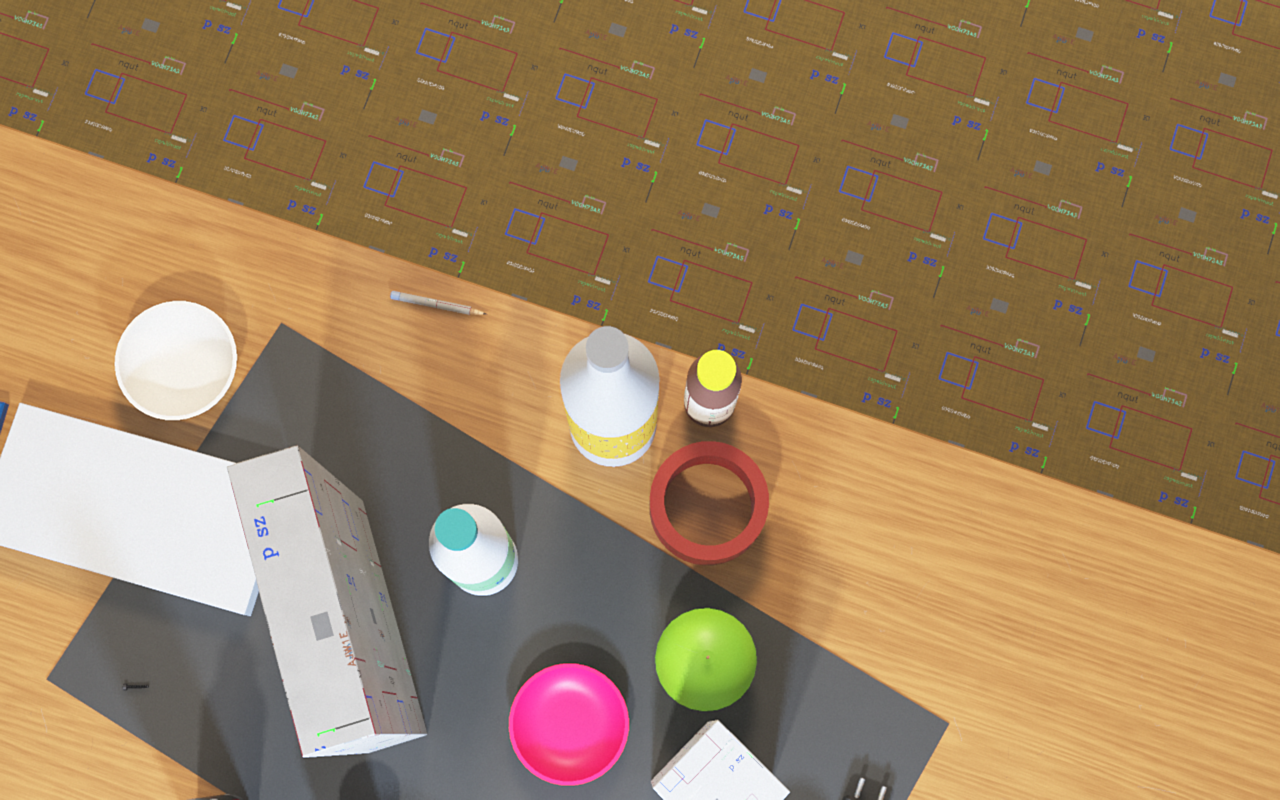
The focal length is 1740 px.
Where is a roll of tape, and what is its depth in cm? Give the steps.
Pixel: (729, 462)
Endpoints: (709, 441), (709, 564)
Size in pixels = 564 - 441 = 123 px
True size ≈ 10.3 cm
Depth = focal length · true size / size in pixels = 1740 · 10.3 / 123 = 145.7 cm
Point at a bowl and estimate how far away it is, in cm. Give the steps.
Pixel: (175, 360)
Endpoints: (115, 360), (235, 360)
Size in pixels = 235 - 115 = 120 px
True size ≈ 10.1 cm
Depth = focal length · true size / size in pixels = 1740 · 10.1 / 120 = 146.4 cm
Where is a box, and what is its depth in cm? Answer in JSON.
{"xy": [325, 606], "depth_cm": 118.7}
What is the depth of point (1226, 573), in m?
1.49
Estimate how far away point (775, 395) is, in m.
1.52
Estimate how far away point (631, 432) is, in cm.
135.8
